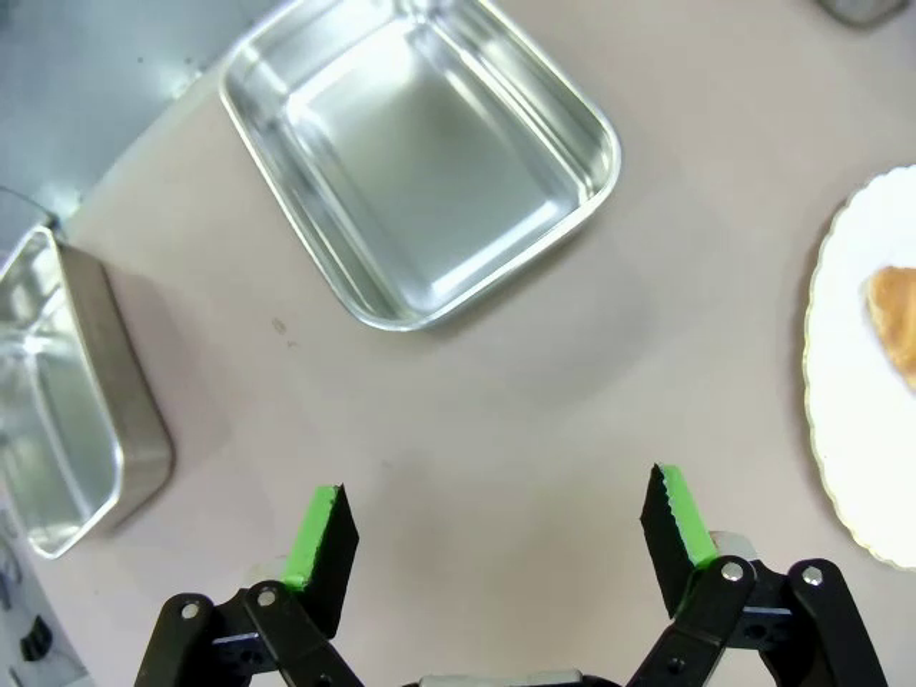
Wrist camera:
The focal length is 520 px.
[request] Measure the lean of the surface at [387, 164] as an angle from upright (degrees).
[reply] 90 deg
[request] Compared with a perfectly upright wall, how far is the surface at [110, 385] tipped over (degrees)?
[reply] 12 deg
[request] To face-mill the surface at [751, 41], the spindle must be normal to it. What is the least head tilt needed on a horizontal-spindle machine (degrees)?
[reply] 90 deg
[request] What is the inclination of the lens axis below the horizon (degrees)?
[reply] 79 deg
